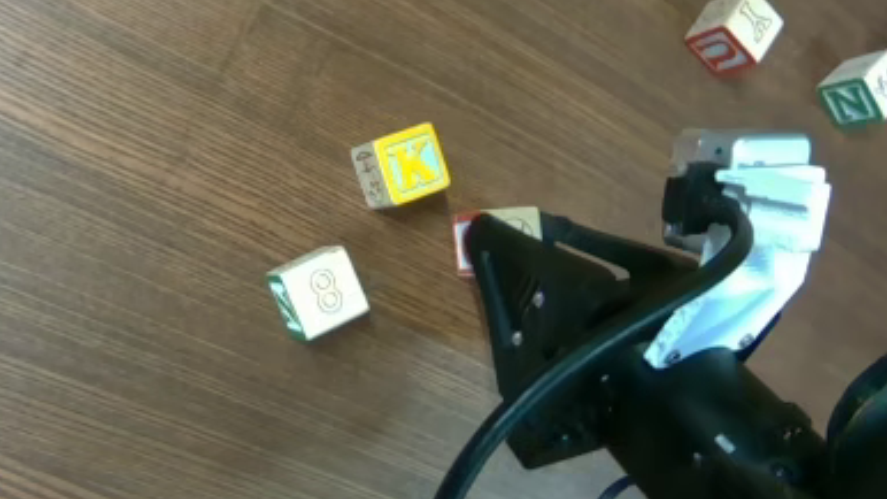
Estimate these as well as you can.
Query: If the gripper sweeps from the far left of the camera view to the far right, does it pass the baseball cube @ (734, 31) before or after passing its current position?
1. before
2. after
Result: 2
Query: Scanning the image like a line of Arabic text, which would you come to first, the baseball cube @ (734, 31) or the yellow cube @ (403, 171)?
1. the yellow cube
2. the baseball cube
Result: 2
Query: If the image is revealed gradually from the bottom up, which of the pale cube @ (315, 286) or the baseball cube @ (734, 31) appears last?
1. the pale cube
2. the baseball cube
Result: 2
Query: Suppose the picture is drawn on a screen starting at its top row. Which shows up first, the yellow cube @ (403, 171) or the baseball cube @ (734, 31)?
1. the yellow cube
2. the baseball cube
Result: 2
